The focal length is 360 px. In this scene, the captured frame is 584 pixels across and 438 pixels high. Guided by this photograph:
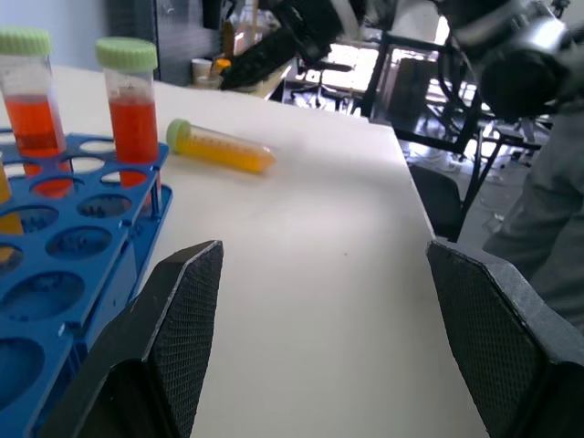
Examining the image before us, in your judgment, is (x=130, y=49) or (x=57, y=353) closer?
(x=57, y=353)

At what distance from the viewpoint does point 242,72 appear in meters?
0.346

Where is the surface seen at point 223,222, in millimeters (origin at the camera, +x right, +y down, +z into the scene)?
(-56, 1, 292)

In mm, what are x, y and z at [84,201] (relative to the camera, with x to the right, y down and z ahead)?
(-120, -11, 205)

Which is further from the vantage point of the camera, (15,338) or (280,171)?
(280,171)

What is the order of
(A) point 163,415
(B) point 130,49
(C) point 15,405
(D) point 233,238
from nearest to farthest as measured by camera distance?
(A) point 163,415 → (C) point 15,405 → (B) point 130,49 → (D) point 233,238

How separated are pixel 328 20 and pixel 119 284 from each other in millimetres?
270

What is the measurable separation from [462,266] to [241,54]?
32.4cm

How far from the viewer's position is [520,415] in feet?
0.202

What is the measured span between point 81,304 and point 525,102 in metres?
0.341

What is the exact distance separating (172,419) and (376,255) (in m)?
0.231

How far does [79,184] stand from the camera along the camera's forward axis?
0.224 metres

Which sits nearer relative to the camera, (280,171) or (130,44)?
(130,44)

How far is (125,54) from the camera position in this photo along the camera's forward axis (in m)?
0.223

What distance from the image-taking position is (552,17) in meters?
0.296

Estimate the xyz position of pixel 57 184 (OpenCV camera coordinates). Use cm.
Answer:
(-15.0, -2.3, 22.7)

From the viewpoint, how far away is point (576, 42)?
291 millimetres

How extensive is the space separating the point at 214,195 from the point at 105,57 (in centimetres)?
14.0

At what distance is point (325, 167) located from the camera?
0.410 m

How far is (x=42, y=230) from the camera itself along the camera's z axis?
17.7 cm

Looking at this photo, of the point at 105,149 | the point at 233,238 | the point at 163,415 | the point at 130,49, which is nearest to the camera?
the point at 163,415

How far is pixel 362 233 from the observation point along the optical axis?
303 millimetres

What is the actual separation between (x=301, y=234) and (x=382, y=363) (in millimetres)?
126
